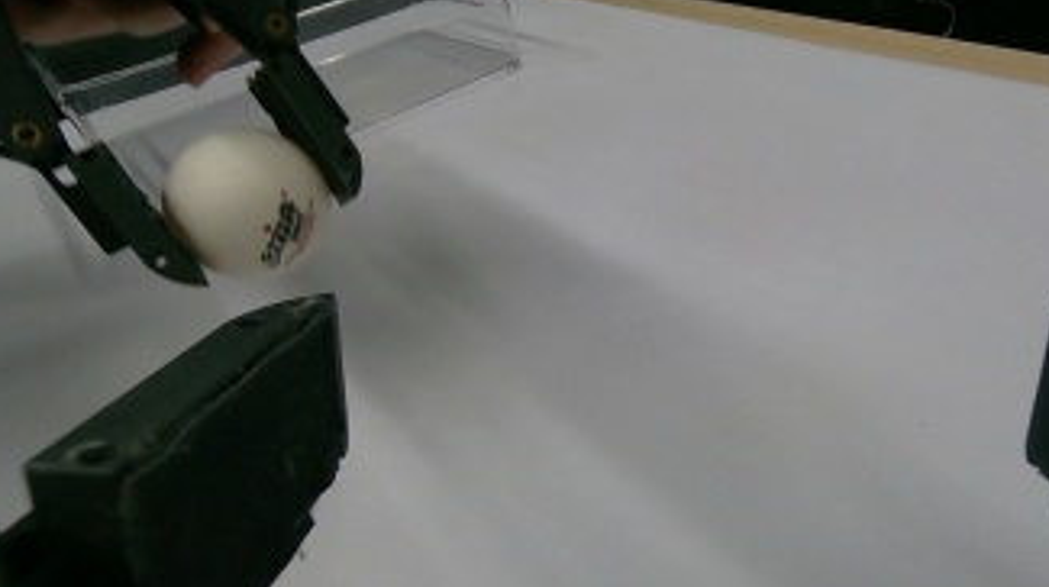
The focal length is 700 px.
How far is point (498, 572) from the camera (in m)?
0.185
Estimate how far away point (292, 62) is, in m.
0.183
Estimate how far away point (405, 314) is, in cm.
28.0
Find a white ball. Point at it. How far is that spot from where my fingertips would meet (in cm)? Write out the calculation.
Where the fingertips would meet: at (670, 304), depth ~ 11.2 cm
White ball: at (246, 201), depth ~ 17.3 cm
Ahead = object depth - fingertip depth = 17.3 - 11.2 = 6.1 cm
Right of the fingertips ~ -10.0 cm
Down from the fingertips ~ -2.2 cm
Total distance = sqrt(ahead**2 + right**2 + down**2) = sqrt(6.1**2 + (-10.0)**2 + (-2.2)**2) = 11.9 cm
